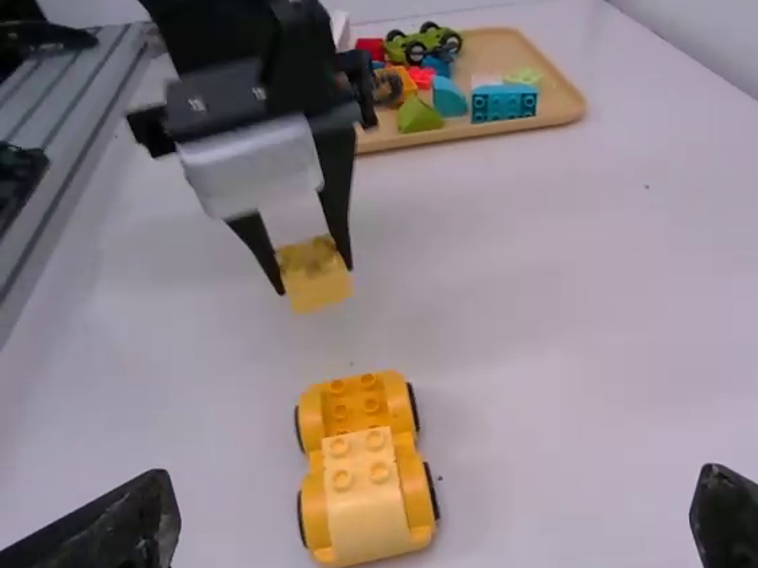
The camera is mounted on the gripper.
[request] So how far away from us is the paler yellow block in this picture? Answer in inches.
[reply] 8.7 inches
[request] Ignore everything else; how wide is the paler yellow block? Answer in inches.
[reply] 2.1 inches
